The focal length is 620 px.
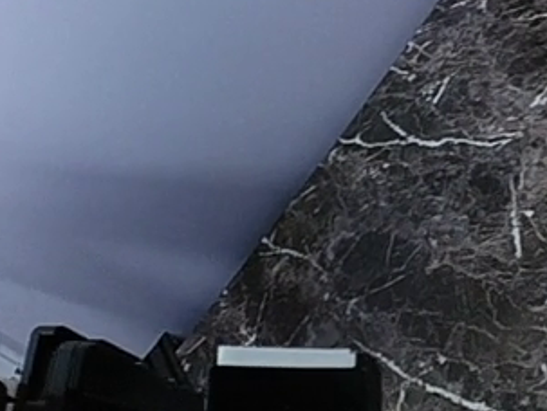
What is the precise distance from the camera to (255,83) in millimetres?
786

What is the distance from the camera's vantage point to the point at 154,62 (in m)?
0.733

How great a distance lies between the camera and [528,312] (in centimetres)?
43.5

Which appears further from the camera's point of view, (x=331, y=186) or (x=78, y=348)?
(x=331, y=186)

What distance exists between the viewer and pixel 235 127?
791mm

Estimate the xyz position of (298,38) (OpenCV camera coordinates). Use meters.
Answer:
(0.033, -0.219, 0.793)

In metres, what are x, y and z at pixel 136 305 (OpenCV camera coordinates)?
(-0.183, 0.136, 0.812)

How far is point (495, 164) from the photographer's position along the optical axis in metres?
0.548

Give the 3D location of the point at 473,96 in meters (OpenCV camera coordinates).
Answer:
(0.213, -0.113, 0.627)

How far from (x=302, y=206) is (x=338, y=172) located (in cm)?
6.3

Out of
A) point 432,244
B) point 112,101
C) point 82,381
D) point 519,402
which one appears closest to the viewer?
point 82,381

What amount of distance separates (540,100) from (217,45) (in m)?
0.401

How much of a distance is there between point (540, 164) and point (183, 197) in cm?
45.1

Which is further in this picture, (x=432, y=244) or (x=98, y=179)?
(x=98, y=179)

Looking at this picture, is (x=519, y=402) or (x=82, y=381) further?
(x=519, y=402)

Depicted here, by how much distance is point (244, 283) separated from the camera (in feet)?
2.512

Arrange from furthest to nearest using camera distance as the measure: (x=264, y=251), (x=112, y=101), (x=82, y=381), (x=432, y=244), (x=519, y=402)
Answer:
(x=264, y=251) > (x=112, y=101) > (x=432, y=244) > (x=519, y=402) > (x=82, y=381)

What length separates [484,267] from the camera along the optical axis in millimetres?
492

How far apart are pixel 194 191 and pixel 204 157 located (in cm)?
4.6

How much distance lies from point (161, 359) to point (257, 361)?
76.4 cm

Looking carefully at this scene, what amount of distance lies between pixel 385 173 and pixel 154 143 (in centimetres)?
28.8

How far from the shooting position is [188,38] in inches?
29.13

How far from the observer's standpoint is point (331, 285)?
636mm
